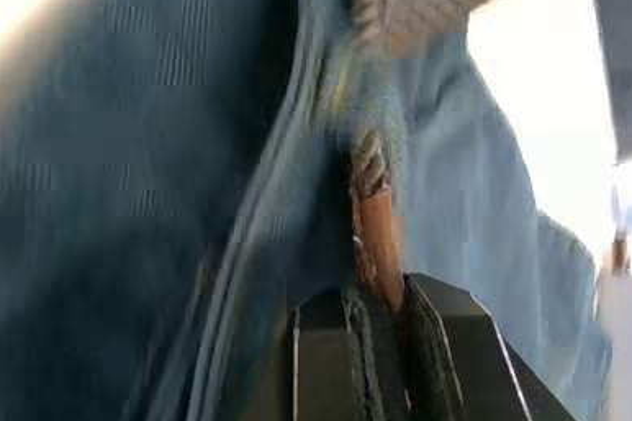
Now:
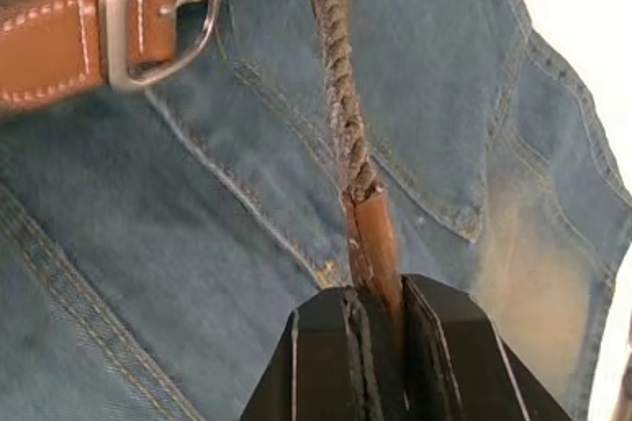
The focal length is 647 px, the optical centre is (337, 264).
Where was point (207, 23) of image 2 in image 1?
hidden
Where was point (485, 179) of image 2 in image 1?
hidden
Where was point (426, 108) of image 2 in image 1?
hidden
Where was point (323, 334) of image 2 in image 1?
on the gripper
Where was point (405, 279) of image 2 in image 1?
on the gripper
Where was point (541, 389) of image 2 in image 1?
on the gripper
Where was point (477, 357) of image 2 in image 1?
on the gripper
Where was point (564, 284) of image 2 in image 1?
out of view
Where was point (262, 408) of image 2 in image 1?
on the gripper
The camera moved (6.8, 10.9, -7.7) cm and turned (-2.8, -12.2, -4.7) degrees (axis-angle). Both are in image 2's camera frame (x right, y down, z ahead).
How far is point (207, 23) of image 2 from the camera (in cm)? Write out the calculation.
Match in image 1: hidden, so can't triangulate
Depth ≈ 20.7 cm
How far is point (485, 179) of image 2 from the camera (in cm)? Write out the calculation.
Match in image 1: hidden, so can't triangulate
Depth ≈ 37.2 cm
